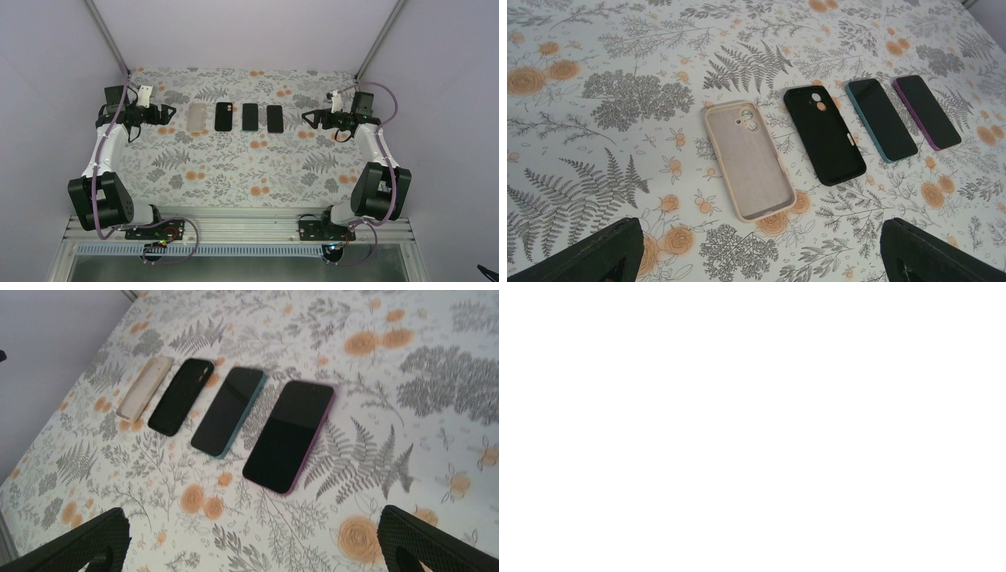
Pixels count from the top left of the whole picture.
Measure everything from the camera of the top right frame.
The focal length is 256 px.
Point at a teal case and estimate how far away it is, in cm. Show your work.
Pixel: (880, 119)
Endpoints: (859, 80), (902, 158)
Apparent size = sqrt((902 - 859)^2 + (158 - 80)^2) = 89 px
Real size: about 14.4 cm
Depth = focal length * real size / apparent size = 256 * 14.4 / 89 = 41.4 cm
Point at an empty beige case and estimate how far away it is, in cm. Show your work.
Pixel: (748, 159)
Endpoints: (729, 102), (770, 215)
Apparent size = sqrt((770 - 729)^2 + (215 - 102)^2) = 120 px
Real size: about 15.6 cm
Depth = focal length * real size / apparent size = 256 * 15.6 / 120 = 33.3 cm
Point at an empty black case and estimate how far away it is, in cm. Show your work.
Pixel: (825, 134)
Endpoints: (804, 87), (845, 180)
Apparent size = sqrt((845 - 804)^2 + (180 - 87)^2) = 102 px
Real size: about 15.2 cm
Depth = focal length * real size / apparent size = 256 * 15.2 / 102 = 38.1 cm
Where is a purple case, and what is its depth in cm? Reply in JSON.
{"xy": [926, 111], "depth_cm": 44.7}
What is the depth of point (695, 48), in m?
0.381
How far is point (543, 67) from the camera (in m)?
0.305
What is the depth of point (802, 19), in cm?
48.2
